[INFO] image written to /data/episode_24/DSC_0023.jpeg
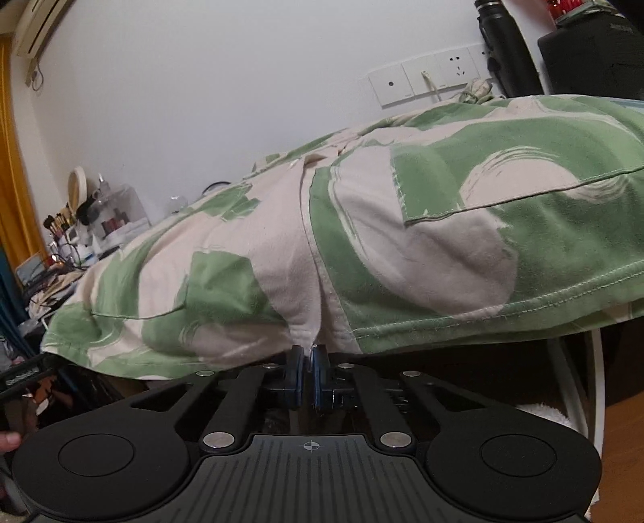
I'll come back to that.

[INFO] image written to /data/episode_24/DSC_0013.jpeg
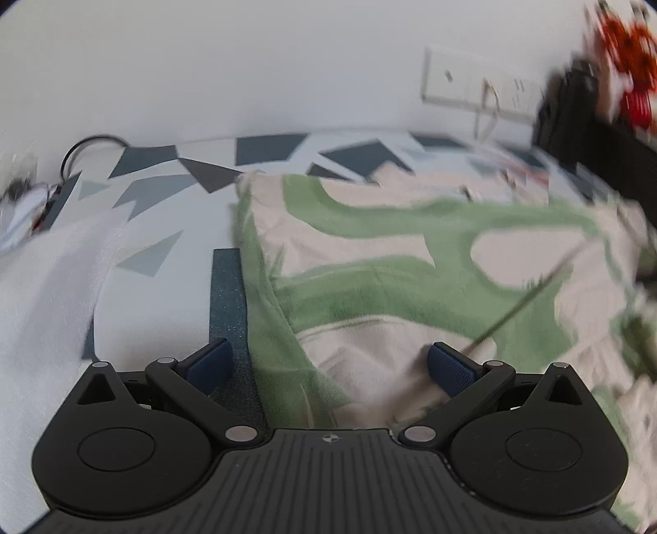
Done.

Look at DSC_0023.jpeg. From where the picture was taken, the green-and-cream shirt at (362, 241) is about 0.144 m away.
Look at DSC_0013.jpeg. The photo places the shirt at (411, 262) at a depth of 0.180 m.
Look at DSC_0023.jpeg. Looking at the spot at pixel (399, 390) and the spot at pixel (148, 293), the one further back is the spot at pixel (148, 293).
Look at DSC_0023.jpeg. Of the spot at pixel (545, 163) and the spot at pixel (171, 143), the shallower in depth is the spot at pixel (545, 163).
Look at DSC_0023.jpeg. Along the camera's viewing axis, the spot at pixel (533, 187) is 0.096 m out.
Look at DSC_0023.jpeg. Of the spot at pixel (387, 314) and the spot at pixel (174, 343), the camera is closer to the spot at pixel (387, 314).
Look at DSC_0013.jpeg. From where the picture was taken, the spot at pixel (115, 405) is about 0.060 m away.
